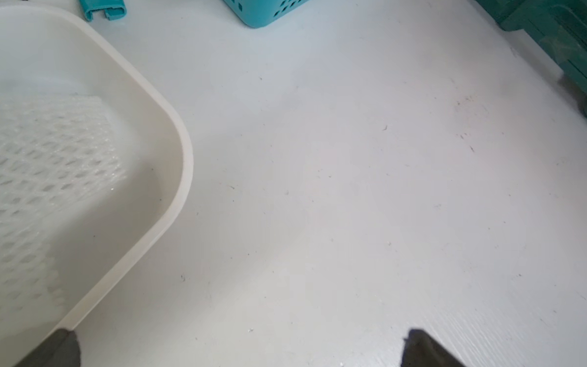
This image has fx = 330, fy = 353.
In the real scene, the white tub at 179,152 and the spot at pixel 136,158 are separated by 0.068 meters, point to point.
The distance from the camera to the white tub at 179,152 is 0.169 meters.
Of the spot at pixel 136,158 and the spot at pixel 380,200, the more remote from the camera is the spot at pixel 380,200.
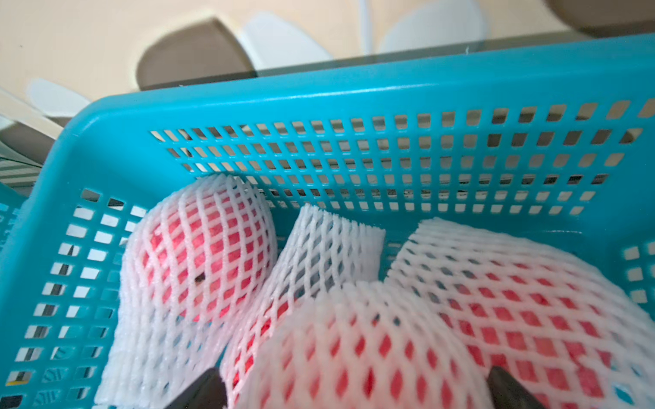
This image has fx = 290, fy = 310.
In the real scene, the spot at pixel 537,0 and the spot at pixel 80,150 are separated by 0.247 meters, point to point.
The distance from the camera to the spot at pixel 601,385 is 0.087 meters.
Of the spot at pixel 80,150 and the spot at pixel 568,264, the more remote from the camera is the spot at pixel 80,150.
